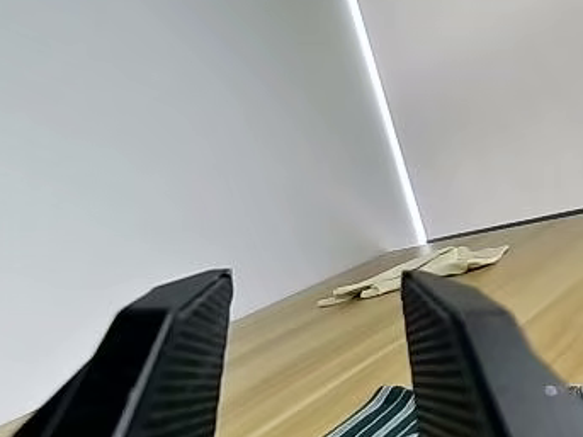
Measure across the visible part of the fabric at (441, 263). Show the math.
Actual size ≈ 29.3 cm
Edge pixels: (333, 292), (505, 246)
Size in pixels = √((505 − 333)² + (292 − 246)²) = 178 px
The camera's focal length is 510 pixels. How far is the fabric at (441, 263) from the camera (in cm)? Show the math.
Depth = focal length × actual size / size in pixels = 510 × 29.3 / 178 = 83.9 cm
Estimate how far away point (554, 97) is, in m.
0.948
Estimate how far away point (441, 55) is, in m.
1.055
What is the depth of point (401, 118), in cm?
113.8
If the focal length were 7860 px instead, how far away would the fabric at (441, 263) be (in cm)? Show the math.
Depth = focal length × actual size / size in pixels = 7860 × 29.3 / 178 = 1293.8 cm
